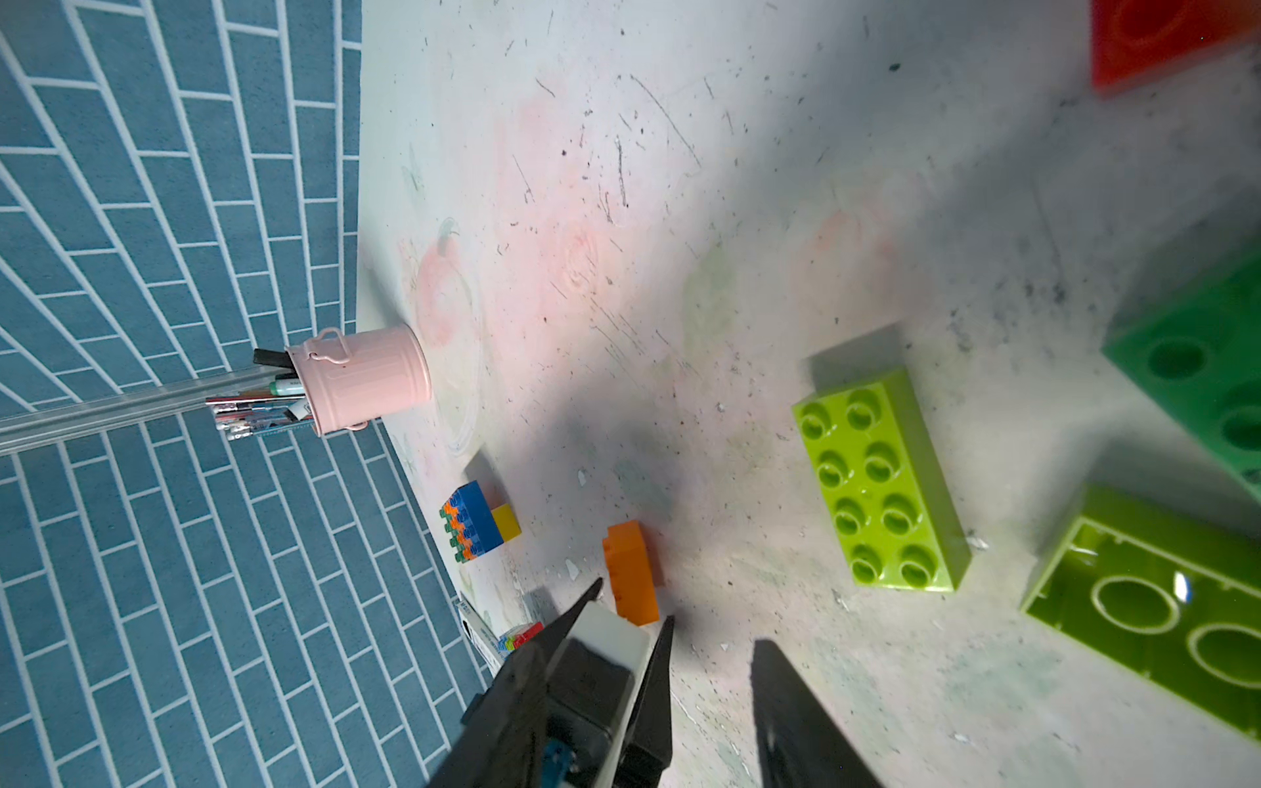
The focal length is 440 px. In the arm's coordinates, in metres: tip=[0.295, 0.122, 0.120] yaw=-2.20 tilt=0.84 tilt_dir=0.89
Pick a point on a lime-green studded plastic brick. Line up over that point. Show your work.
Lime-green studded plastic brick: at (864, 433)
Spot straight below the gripper: (840, 489)
Error right in the image ≈ 0.004 m
Error up in the image ≈ 0.022 m
Image right, in the arm's axes = (cos(yaw), sin(yaw)) = (cos(-2.20), sin(-2.20)) = (-0.589, -0.808)
Image up, in the arm's axes = (-sin(yaw), cos(yaw)) = (0.808, -0.589)
Move = error right × image right + error up × image up = 0.004 × (-0.589, -0.808) + 0.022 × (0.808, -0.589) = (0.015, -0.016) m
Target = tip + move = (0.295, 0.122) + (0.015, -0.016) = (0.310, 0.106) m
Distance to move = √(0.015² + (-0.016)²) = 0.022 m
Lined up before the move (within 0.02 m)? 0.022 ≥ 0.02, so no
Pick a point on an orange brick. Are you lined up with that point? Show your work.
Orange brick: at (624, 543)
Spot straight below the gripper: (840, 489)
Error right in the image ≈ -0.120 m
Error up in the image ≈ -0.101 m
Image right, in the arm's axes = (cos(yaw), sin(yaw)) = (cos(-2.20), sin(-2.20)) = (-0.589, -0.808)
Image up, in the arm's axes = (-sin(yaw), cos(yaw)) = (0.808, -0.589)
Move = error right × image right + error up × image up = -0.120 × (-0.589, -0.808) + (-0.101) × (0.808, -0.589) = (-0.011, 0.156) m
Target = tip + move = (0.295, 0.122) + (-0.011, 0.156) = (0.284, 0.278) m
Distance to move = √((-0.011)² + 0.156²) = 0.156 m
Lined up (within 0.02 m)? 0.156 ≥ 0.02, so no
